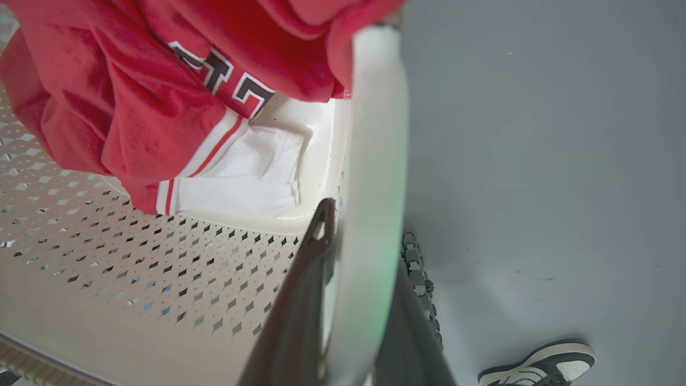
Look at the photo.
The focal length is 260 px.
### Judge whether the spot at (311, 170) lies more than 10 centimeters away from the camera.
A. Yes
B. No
A

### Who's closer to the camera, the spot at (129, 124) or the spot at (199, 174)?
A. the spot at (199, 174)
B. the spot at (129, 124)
B

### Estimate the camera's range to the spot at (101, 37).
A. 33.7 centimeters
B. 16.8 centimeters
B

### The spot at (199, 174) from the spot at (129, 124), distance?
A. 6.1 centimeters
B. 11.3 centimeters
A

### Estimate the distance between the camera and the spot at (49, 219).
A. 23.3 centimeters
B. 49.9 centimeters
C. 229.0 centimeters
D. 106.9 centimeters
A

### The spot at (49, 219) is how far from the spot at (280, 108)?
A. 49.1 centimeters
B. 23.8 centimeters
B

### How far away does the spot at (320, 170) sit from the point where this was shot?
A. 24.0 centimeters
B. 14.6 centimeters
A

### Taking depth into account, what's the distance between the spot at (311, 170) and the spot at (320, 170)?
0.9 centimeters.

